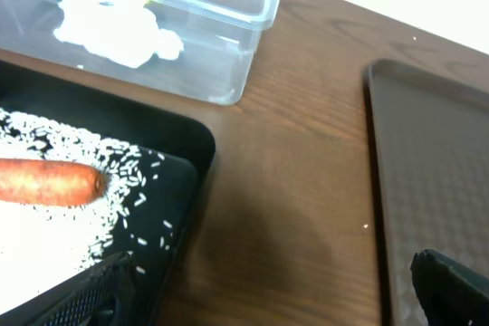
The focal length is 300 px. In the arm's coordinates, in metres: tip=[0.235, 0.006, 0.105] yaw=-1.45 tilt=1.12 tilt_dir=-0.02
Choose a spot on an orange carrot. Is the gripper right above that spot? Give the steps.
Orange carrot: at (23, 181)
Spot straight below the gripper: (221, 322)
Gap right in the image ≈ -0.127 m
Gap up in the image ≈ 0.062 m
Image right, in the arm's axes = (cos(yaw), sin(yaw)) = (cos(-1.45), sin(-1.45)) = (0.121, -0.993)
Image up, in the arm's axes = (-sin(yaw), cos(yaw)) = (0.993, 0.121)
Move = gap right × image right + gap up × image up = -0.127 × (0.121, -0.993) + 0.062 × (0.993, 0.121) = (0.046, 0.134) m
Target = tip + move = (0.235, 0.006) + (0.046, 0.134) = (0.281, 0.140) m
Distance to move = √(0.046² + 0.134²) = 0.142 m
Lined up (within 0.02 m)? 0.142 ≥ 0.02, so no
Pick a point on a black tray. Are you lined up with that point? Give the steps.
Black tray: at (21, 90)
Spot straight below the gripper: (221, 322)
Gap right in the image ≈ -0.166 m
Gap up in the image ≈ 0.139 m
Image right, in the arm's axes = (cos(yaw), sin(yaw)) = (cos(-1.45), sin(-1.45)) = (0.121, -0.993)
Image up, in the arm's axes = (-sin(yaw), cos(yaw)) = (0.993, 0.121)
Move = gap right × image right + gap up × image up = -0.166 × (0.121, -0.993) + 0.139 × (0.993, 0.121) = (0.118, 0.182) m
Target = tip + move = (0.235, 0.006) + (0.118, 0.182) = (0.353, 0.188) m
Distance to move = √(0.118² + 0.182²) = 0.217 m
Lined up (within 0.02 m)? 0.217 ≥ 0.02, so no
